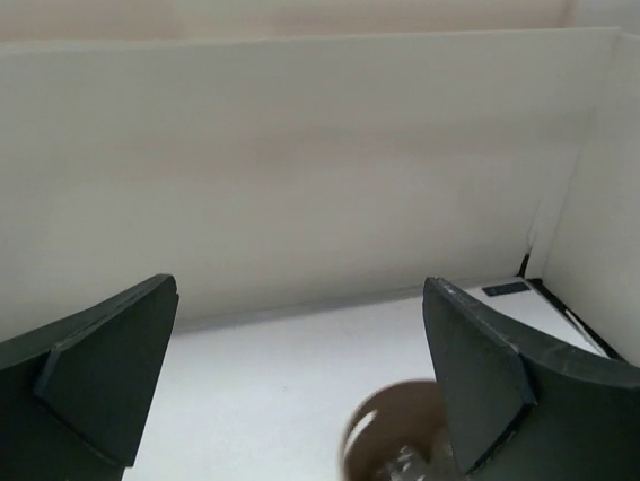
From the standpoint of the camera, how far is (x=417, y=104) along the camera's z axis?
0.771 metres

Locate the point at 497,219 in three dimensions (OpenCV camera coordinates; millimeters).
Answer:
(385, -45, 965)

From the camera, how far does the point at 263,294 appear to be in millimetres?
926

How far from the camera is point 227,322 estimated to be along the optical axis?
877 millimetres

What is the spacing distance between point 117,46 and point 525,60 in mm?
665

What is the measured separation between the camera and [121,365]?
0.109 meters

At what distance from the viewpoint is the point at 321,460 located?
2.129 feet

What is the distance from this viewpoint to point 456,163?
33.80 inches

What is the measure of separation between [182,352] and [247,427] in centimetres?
20.3

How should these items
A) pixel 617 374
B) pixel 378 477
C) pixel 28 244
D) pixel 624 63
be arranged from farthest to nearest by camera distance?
pixel 624 63
pixel 28 244
pixel 378 477
pixel 617 374

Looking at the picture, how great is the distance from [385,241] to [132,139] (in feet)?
1.694

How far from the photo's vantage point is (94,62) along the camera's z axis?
0.615 m

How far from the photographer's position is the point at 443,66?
74.3cm

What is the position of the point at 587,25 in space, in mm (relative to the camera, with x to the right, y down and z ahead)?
(491, -395, 807)

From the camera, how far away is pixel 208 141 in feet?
2.362

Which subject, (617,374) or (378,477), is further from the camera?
(378,477)

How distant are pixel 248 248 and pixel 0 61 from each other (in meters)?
0.477

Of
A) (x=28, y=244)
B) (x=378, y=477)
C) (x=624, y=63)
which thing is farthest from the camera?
(x=624, y=63)

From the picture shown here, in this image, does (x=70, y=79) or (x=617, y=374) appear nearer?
(x=617, y=374)

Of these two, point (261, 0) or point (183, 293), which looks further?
point (183, 293)

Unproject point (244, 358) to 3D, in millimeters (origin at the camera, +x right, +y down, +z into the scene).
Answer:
(-137, 213, 802)

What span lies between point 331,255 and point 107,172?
0.443 m

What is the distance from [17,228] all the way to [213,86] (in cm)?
40.8
